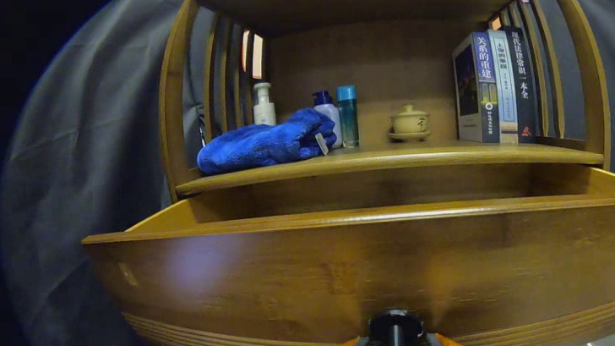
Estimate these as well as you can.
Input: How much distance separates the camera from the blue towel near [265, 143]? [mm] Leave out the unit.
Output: 360
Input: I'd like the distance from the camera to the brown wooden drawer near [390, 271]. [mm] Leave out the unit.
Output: 120
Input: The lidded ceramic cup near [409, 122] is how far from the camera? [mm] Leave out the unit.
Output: 523
